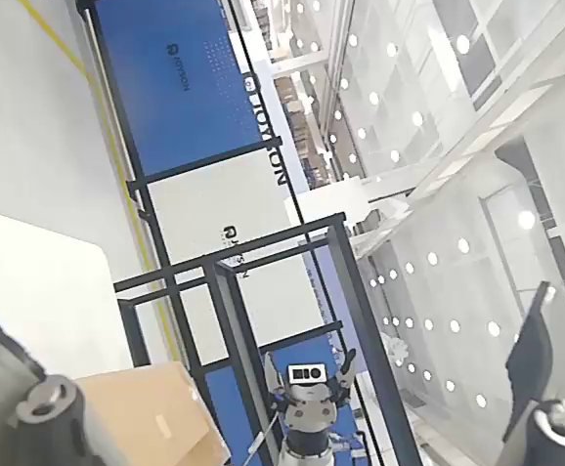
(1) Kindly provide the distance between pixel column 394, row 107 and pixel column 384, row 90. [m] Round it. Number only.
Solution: 0.3
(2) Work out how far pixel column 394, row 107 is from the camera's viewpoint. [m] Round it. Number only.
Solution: 6.6
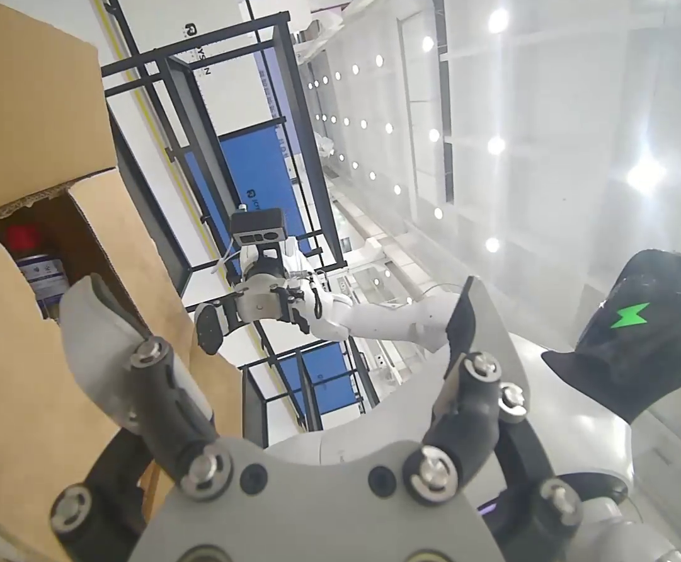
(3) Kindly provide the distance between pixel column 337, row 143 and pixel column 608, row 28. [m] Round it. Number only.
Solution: 4.6
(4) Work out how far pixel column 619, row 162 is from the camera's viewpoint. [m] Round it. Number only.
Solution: 3.8
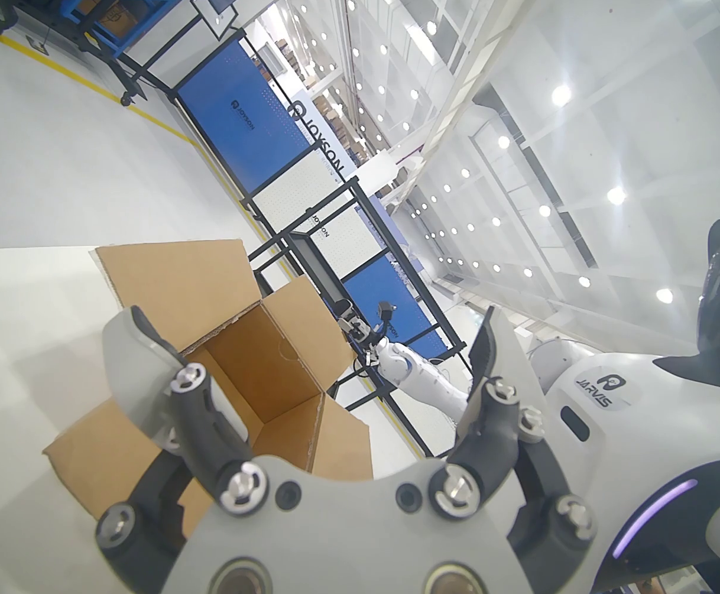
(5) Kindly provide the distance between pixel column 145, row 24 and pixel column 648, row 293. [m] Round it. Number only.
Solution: 7.2
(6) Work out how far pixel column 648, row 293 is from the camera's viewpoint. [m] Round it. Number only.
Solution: 4.5
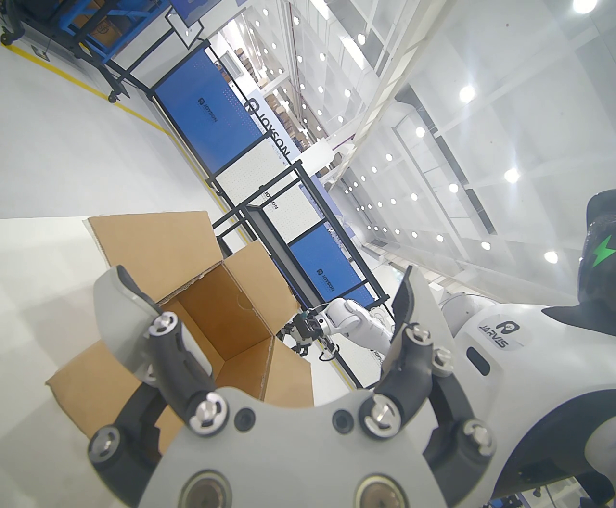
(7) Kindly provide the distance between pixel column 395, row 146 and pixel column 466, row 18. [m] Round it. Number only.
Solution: 3.0
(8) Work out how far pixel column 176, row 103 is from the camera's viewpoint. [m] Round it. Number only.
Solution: 3.0
